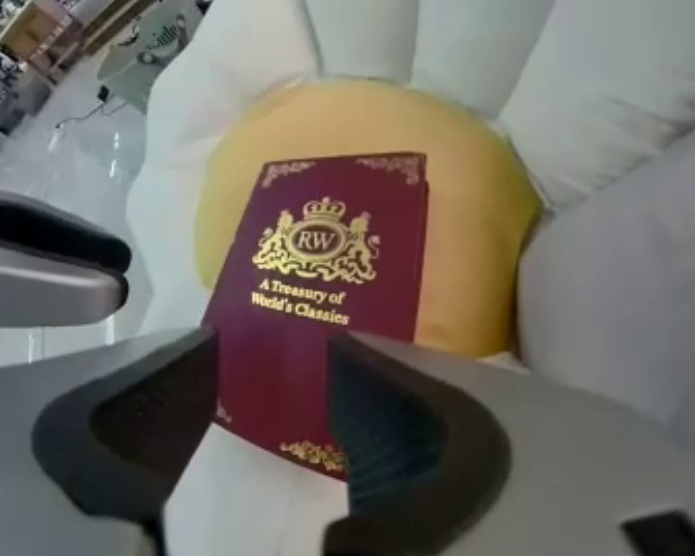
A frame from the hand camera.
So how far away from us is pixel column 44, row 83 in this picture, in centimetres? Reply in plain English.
The camera sees pixel column 44, row 83 at a depth of 177.6 cm.
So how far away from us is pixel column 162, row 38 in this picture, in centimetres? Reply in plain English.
The camera sees pixel column 162, row 38 at a depth of 61.6 cm.
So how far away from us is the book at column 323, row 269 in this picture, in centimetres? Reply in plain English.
The camera sees the book at column 323, row 269 at a depth of 22.1 cm.
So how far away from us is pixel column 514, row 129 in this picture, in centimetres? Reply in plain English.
The camera sees pixel column 514, row 129 at a depth of 28.8 cm.
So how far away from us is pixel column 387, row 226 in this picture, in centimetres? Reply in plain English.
The camera sees pixel column 387, row 226 at a depth of 21.5 cm.
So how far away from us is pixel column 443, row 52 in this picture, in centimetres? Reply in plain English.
The camera sees pixel column 443, row 52 at a depth of 30.5 cm.
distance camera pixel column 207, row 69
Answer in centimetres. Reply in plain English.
The estimated depth of pixel column 207, row 69 from the camera is 37.4 cm.
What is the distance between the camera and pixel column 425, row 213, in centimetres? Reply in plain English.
Pixel column 425, row 213 sits 21.2 cm from the camera.
